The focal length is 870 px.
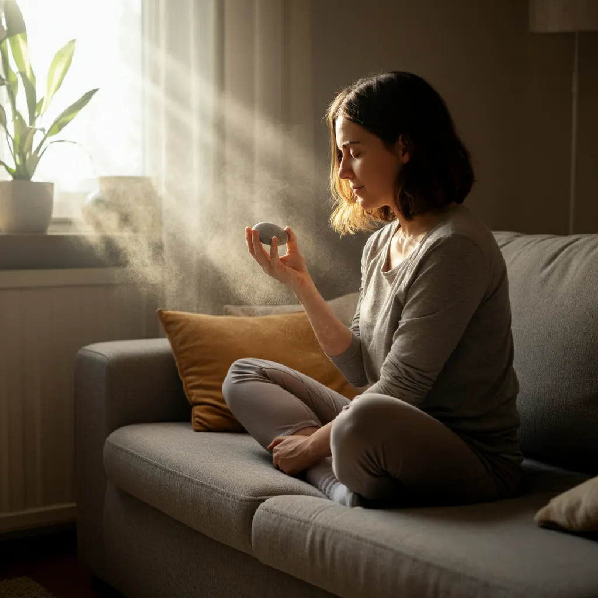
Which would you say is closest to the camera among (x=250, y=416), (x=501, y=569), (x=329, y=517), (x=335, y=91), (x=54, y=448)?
(x=501, y=569)

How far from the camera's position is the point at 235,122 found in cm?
274

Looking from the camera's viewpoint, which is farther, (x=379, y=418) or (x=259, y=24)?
(x=259, y=24)

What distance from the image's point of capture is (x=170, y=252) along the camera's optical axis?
8.68 ft

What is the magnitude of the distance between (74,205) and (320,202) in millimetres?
807

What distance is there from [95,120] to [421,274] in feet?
4.95

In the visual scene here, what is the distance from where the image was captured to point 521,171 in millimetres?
3555

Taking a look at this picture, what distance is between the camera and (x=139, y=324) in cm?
264

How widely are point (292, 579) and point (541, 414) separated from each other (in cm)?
64

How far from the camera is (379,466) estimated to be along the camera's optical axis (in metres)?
1.41

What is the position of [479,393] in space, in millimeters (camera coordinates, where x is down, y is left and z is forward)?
(167, -319, 1525)

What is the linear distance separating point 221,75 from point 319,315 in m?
1.23

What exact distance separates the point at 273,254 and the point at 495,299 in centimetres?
48

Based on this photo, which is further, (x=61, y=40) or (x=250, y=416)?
(x=61, y=40)

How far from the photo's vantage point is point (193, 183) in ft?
8.81

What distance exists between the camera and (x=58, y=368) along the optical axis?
2502 millimetres

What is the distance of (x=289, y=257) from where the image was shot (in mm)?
1837

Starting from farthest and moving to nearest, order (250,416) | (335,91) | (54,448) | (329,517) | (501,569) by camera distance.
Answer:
1. (335,91)
2. (54,448)
3. (250,416)
4. (329,517)
5. (501,569)

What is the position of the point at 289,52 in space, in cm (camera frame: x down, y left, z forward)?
(-81, 3, 284)

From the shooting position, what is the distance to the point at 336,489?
60.8 inches

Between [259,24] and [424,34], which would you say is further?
[424,34]

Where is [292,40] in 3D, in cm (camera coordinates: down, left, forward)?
(-85, 2, 284)

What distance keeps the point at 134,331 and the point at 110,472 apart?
2.28ft
